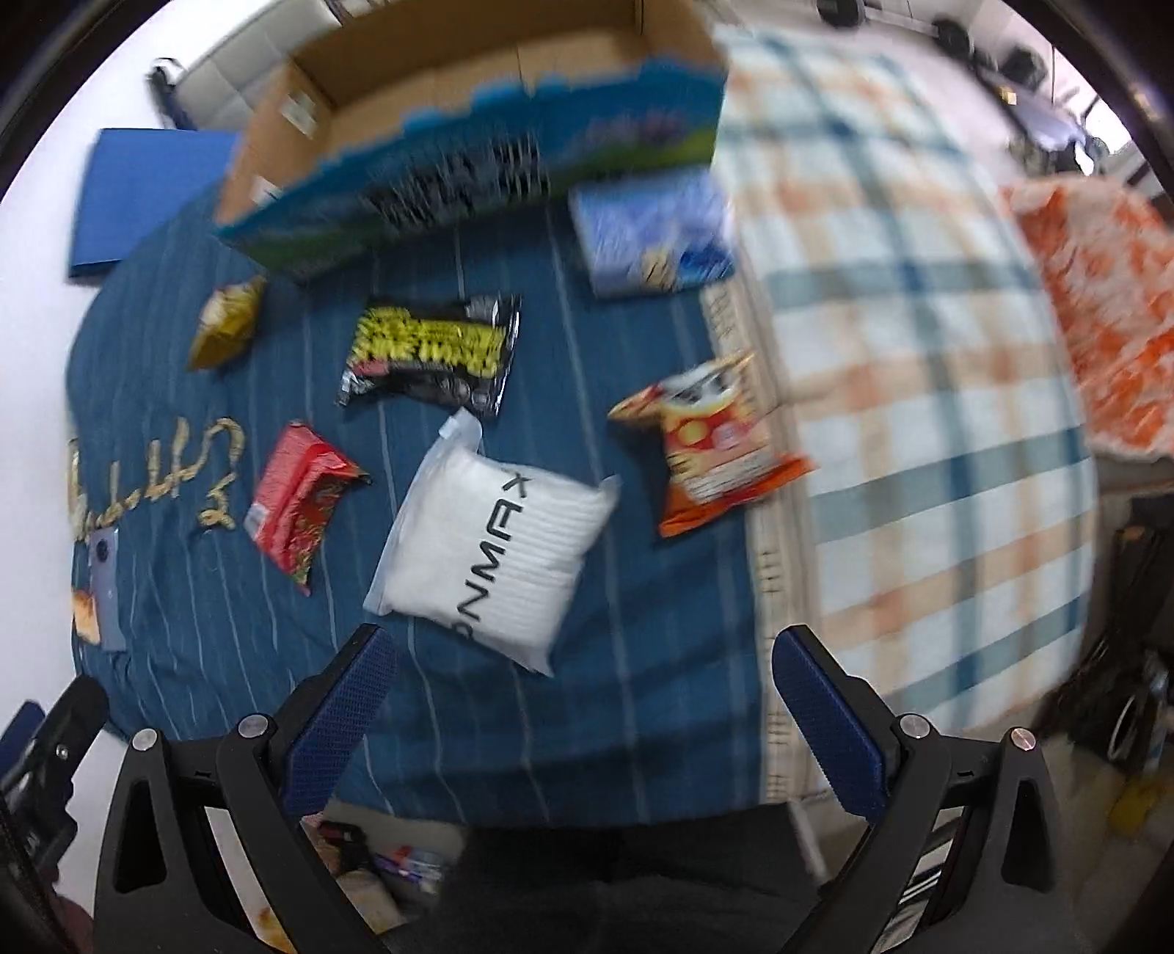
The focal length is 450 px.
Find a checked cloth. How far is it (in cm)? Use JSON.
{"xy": [918, 368], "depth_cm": 23.0}
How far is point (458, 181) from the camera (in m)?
0.200
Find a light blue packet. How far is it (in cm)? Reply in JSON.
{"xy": [650, 235], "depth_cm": 21.5}
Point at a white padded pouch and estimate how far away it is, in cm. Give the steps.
Pixel: (494, 544)
Edge pixels: (460, 633), (523, 465)
Size in the image = √((523 − 460)² + (633 − 465)²) = 179 px
True size ≈ 9.8 cm
Depth = focal length × true size / size in the image = 450 × 9.8 / 179 = 24.6 cm
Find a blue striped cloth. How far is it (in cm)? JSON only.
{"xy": [646, 661], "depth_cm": 24.8}
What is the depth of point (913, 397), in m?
0.232
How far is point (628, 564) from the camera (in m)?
0.250
